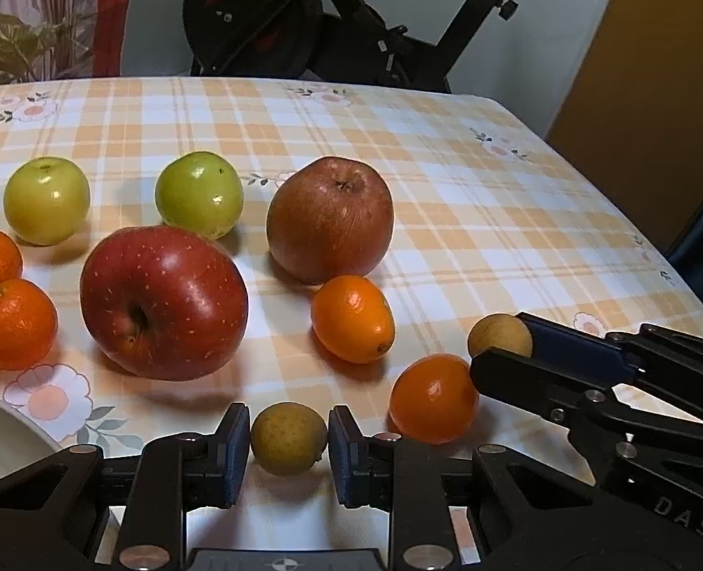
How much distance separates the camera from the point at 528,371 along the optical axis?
161mm

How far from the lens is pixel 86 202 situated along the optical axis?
0.215 m

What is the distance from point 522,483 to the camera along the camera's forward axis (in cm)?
8.7

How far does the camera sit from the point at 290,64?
1238mm

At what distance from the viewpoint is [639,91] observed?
65.0 centimetres

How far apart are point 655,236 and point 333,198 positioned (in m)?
0.789

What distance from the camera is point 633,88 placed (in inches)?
25.75

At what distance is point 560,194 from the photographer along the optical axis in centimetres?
42.7

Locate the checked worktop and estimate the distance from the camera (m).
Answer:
[457, 226], 0.330 m

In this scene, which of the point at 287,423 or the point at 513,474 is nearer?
the point at 513,474

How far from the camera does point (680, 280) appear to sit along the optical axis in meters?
0.396

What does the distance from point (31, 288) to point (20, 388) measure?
43 millimetres

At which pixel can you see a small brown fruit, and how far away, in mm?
(288, 438), 143 mm

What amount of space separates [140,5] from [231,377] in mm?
1440

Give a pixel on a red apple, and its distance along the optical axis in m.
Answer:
(163, 310), 0.157 m

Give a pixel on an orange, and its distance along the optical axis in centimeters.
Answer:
(433,397), 18.5 centimeters

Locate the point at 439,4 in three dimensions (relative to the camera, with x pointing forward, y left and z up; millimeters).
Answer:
(1213, -278, 807)

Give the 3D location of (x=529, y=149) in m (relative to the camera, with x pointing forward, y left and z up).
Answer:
(0.490, -0.198, 0.148)

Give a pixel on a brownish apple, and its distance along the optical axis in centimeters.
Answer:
(330,219), 22.0 centimeters

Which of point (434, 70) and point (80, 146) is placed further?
point (434, 70)

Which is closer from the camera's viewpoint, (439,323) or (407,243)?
(439,323)

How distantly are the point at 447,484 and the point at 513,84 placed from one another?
1407 mm
